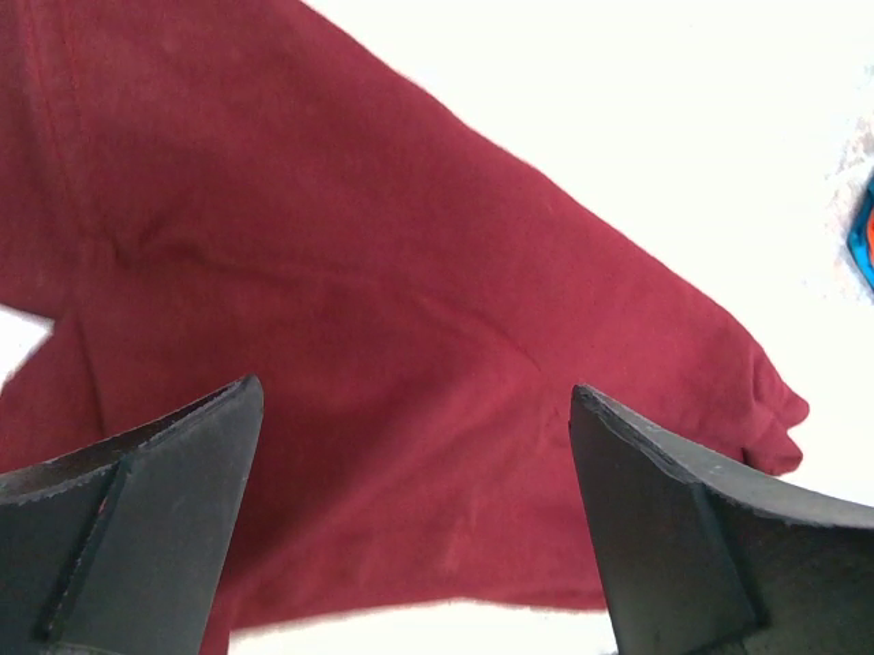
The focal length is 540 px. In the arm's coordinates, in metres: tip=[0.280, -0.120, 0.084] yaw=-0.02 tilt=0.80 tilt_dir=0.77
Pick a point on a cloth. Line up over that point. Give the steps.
Cloth: at (235, 198)
Where the gripper would land: (320, 330)
Gap right in the picture ≈ -0.025 m
Gap up in the picture ≈ 0.050 m
Picture right, in the arm's axes = (cos(yaw), sin(yaw)) = (cos(-0.02), sin(-0.02)) = (1.000, -0.020)
Picture up, in the arm's axes = (-sin(yaw), cos(yaw)) = (0.020, 1.000)
Move = gap right × picture right + gap up × picture up = -0.025 × (1.000, -0.020) + 0.050 × (0.020, 1.000) = (-0.024, 0.051) m
New position = tip + move = (0.280, -0.120) + (-0.024, 0.051) = (0.256, -0.069) m
Length of the move = √((-0.024)² + 0.051²) = 0.056 m
Lined up already (within 0.02 m)? 0.056 ≥ 0.02, so no
